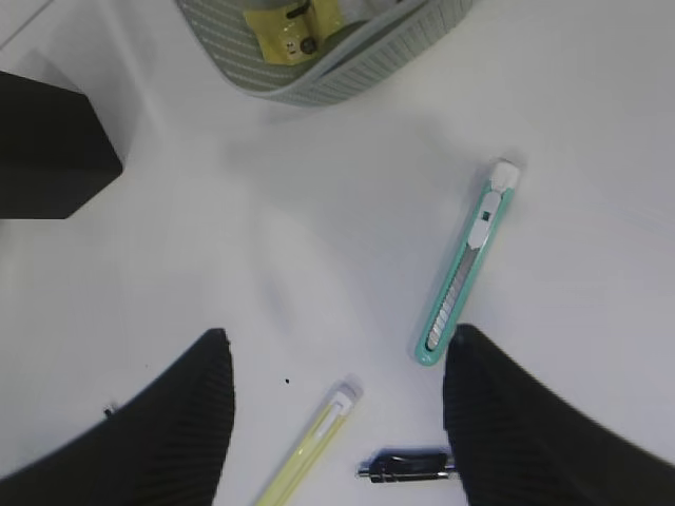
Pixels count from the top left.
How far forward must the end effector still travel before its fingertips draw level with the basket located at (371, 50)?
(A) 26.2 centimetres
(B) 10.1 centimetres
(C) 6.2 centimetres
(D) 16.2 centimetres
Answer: D
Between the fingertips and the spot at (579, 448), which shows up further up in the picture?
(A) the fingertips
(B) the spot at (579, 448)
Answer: A
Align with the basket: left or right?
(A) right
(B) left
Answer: A
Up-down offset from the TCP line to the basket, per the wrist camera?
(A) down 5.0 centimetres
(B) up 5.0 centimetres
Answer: B
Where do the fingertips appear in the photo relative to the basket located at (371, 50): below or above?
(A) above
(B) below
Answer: B
